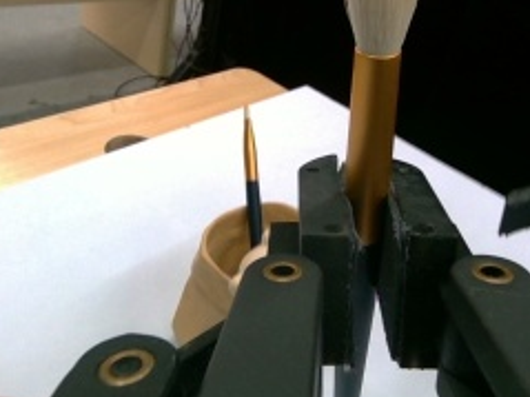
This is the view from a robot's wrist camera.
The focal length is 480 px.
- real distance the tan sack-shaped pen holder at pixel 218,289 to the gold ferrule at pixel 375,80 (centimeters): 17
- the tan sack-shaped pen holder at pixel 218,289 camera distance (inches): 9
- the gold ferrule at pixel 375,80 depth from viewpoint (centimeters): 9
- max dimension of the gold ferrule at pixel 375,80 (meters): 0.04
